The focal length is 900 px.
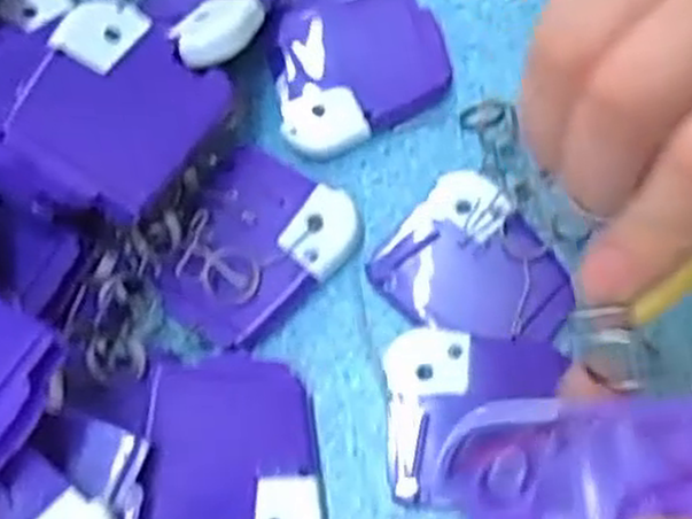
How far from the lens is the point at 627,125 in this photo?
0.555ft

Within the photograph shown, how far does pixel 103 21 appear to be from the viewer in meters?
0.282

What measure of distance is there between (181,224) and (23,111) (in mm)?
54

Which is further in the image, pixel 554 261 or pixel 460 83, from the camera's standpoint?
pixel 460 83

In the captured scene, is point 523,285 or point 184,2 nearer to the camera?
point 523,285

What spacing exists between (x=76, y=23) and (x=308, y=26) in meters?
0.077

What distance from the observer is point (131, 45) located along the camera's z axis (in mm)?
283

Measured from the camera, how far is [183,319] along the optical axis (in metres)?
0.297

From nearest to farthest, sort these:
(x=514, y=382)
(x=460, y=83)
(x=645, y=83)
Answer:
(x=645, y=83) < (x=514, y=382) < (x=460, y=83)

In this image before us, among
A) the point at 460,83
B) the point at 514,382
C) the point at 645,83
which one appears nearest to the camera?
the point at 645,83

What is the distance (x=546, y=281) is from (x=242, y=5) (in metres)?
0.133

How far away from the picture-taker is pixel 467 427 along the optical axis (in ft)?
0.612

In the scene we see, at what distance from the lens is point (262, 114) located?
328mm

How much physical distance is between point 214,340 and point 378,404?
2.21 inches

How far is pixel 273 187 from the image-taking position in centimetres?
30.6

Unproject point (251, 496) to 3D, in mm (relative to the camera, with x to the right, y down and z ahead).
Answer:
(-26, 67, 266)

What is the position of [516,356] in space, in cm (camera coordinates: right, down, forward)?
(5.3, 3.0, 27.7)

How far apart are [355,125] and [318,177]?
0.071 feet

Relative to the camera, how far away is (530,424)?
183mm

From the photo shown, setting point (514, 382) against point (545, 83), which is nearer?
point (545, 83)

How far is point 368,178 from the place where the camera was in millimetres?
314

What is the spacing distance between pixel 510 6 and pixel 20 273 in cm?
18.9

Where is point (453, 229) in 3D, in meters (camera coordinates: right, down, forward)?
(0.036, -0.010, 0.296)
